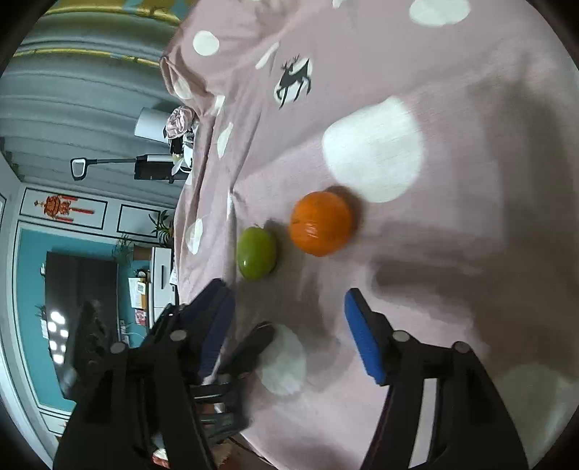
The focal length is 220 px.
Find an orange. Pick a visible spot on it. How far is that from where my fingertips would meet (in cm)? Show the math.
Where the fingertips would meet: at (293, 297), depth ≈ 12.9 cm
Orange: at (322, 221), depth ≈ 13.2 cm
Forward = object depth − fingertip depth = 13.2 − 12.9 = 0.3 cm
Right of the fingertips ≈ 1.8 cm
Down from the fingertips ≈ -4.5 cm
Total distance = √(forward² + right² + down²) = √(0.3² + 1.8² + (-4.5)²) = 4.9 cm
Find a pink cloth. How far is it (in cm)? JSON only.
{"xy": [439, 113], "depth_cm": 8.4}
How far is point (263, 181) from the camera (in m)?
0.202
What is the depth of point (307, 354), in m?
0.162
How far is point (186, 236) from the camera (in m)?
0.435
